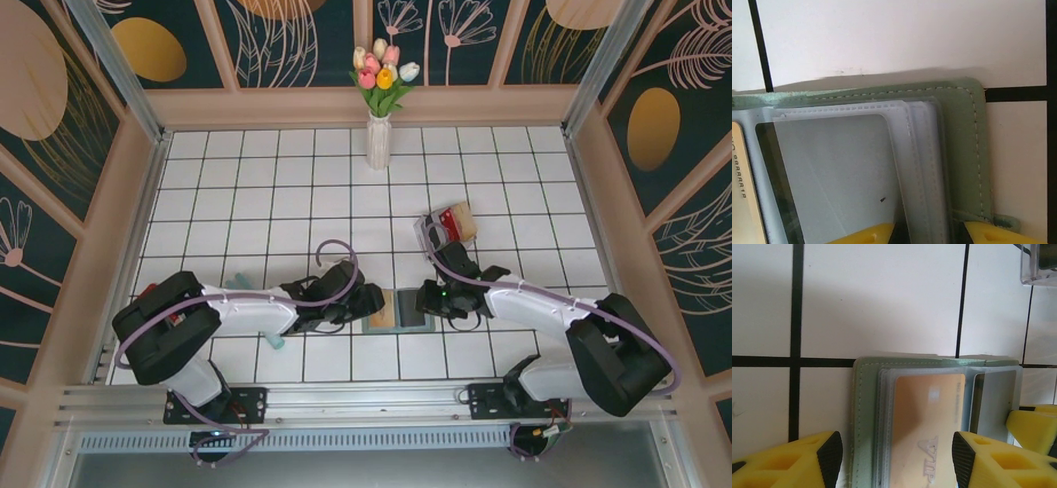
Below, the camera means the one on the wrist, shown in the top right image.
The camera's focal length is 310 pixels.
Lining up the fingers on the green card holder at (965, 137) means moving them 1.0 cm to the right and 3.0 cm up.
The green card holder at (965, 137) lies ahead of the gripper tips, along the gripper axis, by 1.0 cm.
